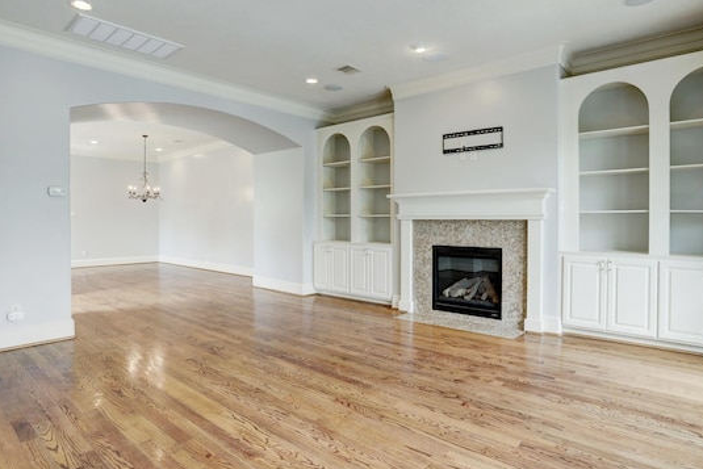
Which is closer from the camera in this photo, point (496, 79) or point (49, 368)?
point (49, 368)

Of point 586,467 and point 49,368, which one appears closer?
point 586,467

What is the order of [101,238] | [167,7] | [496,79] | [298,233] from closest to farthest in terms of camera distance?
[167,7]
[496,79]
[298,233]
[101,238]

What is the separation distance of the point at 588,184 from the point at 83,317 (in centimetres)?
628

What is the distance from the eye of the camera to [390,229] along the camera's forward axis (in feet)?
20.2

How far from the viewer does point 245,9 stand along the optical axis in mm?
3515

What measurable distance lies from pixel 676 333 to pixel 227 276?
782 cm

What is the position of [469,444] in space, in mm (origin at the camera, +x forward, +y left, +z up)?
(2260, -646, -1146)

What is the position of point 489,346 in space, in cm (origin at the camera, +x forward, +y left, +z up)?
(401, -134, -109)

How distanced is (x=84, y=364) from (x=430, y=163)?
13.9 ft

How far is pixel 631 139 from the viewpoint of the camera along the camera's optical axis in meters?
4.37

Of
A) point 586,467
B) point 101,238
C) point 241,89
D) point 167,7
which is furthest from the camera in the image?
point 101,238

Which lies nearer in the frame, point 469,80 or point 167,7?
point 167,7

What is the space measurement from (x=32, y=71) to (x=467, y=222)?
16.0 ft

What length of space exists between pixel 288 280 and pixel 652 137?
17.5ft

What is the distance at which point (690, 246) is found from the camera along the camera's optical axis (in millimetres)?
4042

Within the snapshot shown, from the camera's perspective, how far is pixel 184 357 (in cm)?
370

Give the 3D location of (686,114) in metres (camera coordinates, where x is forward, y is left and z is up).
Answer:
(4.04, -3.34, 1.19)

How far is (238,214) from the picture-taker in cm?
938

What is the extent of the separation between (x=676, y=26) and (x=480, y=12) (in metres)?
1.97

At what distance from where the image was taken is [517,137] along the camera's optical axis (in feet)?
15.1

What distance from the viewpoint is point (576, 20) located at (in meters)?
3.68

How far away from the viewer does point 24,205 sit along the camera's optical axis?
4018mm
